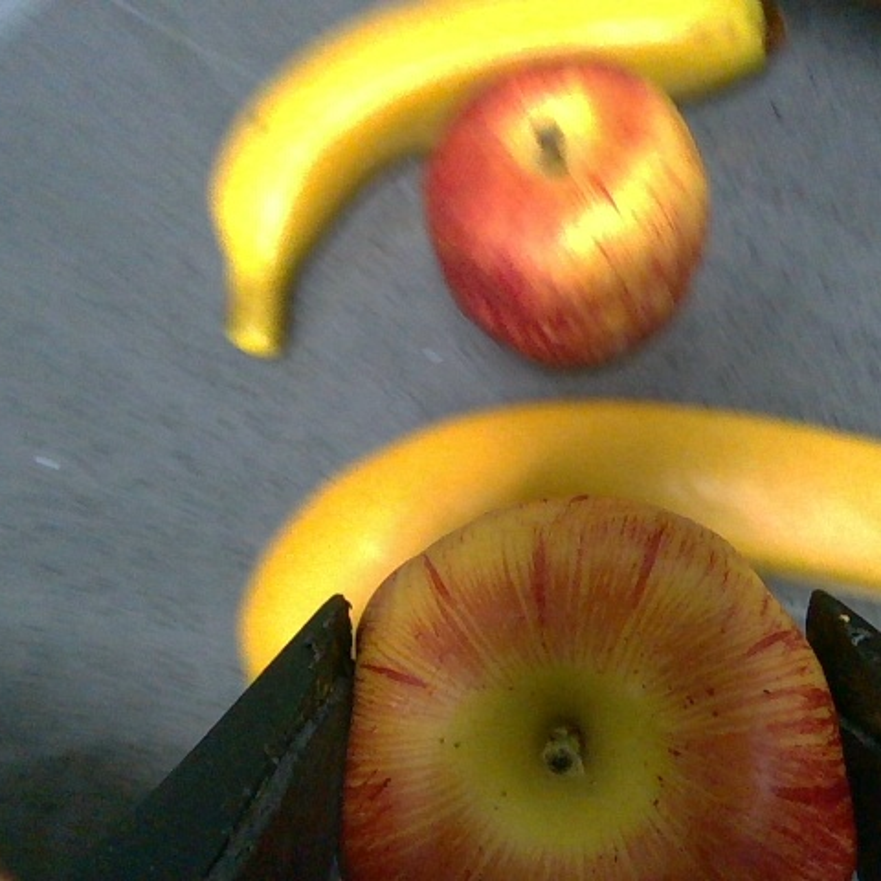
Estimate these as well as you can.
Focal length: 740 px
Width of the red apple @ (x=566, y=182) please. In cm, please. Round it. 6 cm.
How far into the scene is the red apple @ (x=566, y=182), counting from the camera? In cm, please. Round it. 16 cm.
